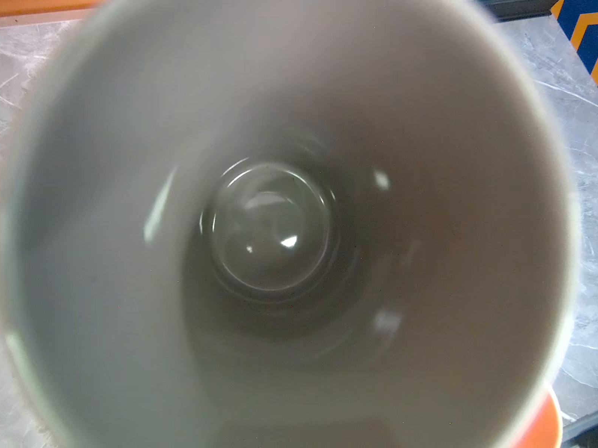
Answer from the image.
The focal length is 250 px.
Which lies at a shorter distance from the camera: the point at (257, 404) or the point at (46, 16)?
Closer: the point at (257, 404)

Which lies at a shorter distance from the camera: the point at (243, 425) or the point at (19, 63)?
Closer: the point at (243, 425)

Which lies at a shorter distance from the camera: the point at (527, 21) or the point at (534, 397)?
Closer: the point at (534, 397)

distance camera the point at (6, 31)
About 0.331 m from the camera.

how far away is the point at (19, 63) from the point at (243, 425)
It comes to 0.541 m.

If you stretched a string from the point at (534, 397) straight to the point at (6, 31), how long would it be?
I get 0.645 m.

Please give distance of the point at (257, 404) from the point at (527, 21).
Around 0.778 m.

